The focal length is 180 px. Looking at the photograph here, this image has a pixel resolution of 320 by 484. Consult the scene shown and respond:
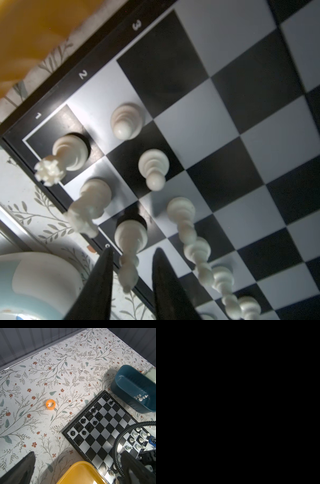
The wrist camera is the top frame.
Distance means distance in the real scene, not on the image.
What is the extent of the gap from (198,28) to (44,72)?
0.083m

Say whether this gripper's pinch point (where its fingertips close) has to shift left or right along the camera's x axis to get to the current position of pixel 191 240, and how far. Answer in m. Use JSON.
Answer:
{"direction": "right", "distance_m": 0.029}

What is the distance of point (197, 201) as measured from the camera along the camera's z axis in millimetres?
109

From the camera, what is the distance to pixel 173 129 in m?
0.094

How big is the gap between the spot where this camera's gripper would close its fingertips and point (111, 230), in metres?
0.025

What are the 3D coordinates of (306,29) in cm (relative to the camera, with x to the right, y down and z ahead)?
(6.2, -5.2, 8.5)

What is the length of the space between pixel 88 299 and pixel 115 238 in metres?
0.049

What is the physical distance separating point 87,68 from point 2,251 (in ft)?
0.517

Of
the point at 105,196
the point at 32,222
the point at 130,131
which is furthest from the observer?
the point at 32,222

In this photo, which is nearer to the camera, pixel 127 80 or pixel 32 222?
pixel 127 80

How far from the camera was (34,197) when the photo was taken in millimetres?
118

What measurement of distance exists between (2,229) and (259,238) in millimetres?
185

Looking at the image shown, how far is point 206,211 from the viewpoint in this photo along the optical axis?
0.112 meters

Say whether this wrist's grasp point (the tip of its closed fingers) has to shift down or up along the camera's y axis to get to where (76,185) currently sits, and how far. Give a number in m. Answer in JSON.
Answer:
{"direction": "up", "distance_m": 0.035}

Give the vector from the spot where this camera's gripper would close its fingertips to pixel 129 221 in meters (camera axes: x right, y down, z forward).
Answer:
(-0.003, -0.014, 0.014)

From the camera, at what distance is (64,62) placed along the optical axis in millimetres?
79

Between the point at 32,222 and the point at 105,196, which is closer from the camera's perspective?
the point at 105,196

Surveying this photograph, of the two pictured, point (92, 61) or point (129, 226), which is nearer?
point (92, 61)

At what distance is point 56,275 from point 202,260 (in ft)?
0.326

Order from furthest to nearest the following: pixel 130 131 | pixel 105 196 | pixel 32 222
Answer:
pixel 32 222 → pixel 105 196 → pixel 130 131

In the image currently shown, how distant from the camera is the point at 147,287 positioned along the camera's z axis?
13.1 centimetres

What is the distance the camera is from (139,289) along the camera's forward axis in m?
0.131

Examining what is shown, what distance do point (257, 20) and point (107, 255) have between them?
0.119 meters

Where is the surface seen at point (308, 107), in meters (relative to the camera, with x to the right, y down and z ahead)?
(0.070, -0.024, 0.097)

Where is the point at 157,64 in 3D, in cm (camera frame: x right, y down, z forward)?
(-0.2, -4.2, 8.3)

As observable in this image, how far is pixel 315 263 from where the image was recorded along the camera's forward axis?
132mm

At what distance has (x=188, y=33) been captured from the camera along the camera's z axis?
0.265ft
